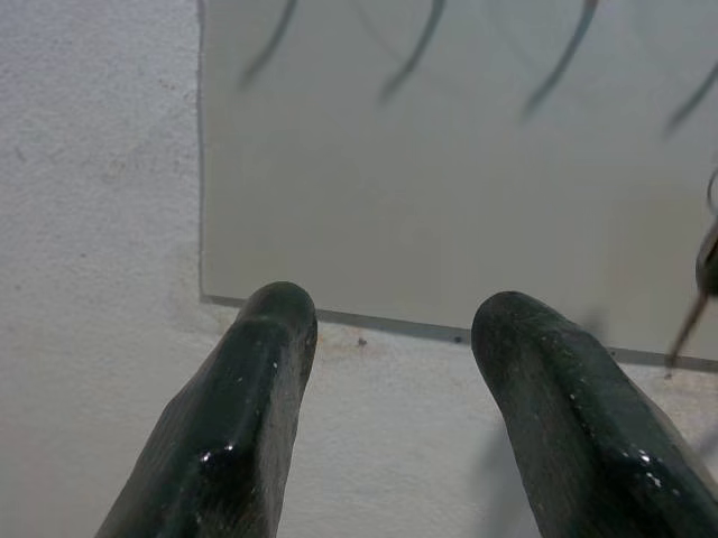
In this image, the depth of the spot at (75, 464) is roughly 309 millimeters.
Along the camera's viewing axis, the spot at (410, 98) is 200 millimeters out.
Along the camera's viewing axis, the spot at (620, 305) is 226 millimeters out.
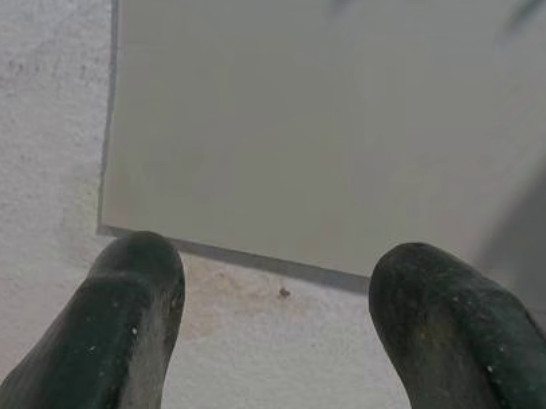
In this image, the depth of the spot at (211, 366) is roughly 275 millimeters.
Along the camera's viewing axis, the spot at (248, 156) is 232 millimeters out.
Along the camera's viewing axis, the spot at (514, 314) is 73 millimeters out.
